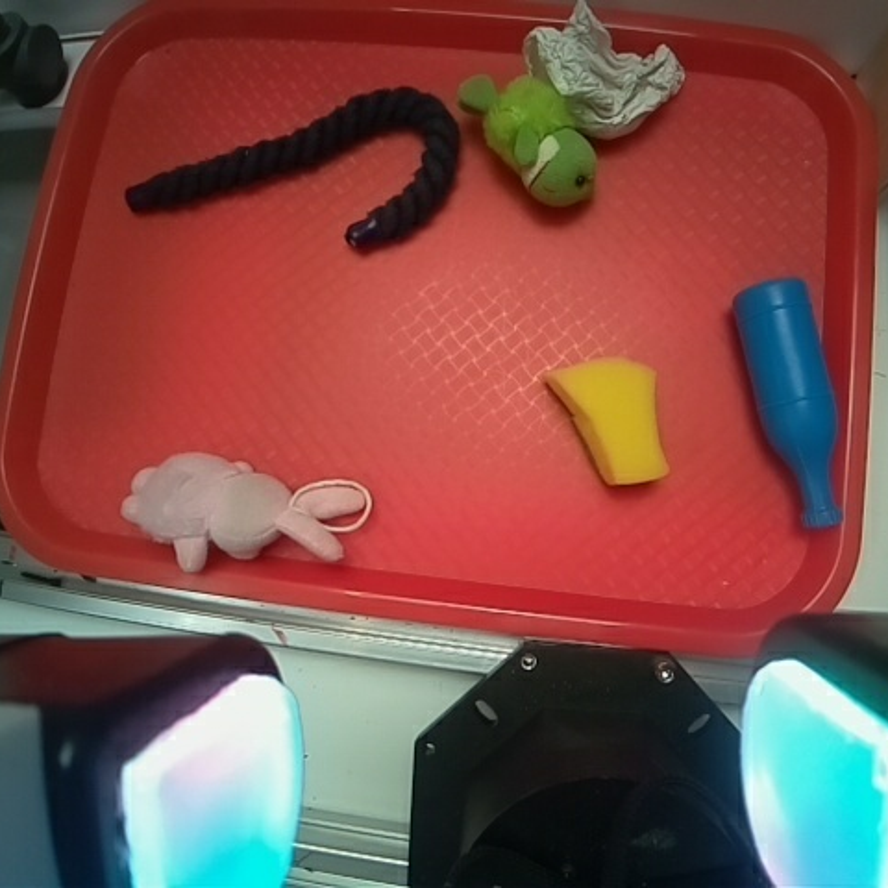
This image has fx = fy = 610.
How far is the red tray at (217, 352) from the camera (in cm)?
30.9
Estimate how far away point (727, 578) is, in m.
0.292
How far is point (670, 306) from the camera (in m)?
0.309
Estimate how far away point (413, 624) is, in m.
0.296
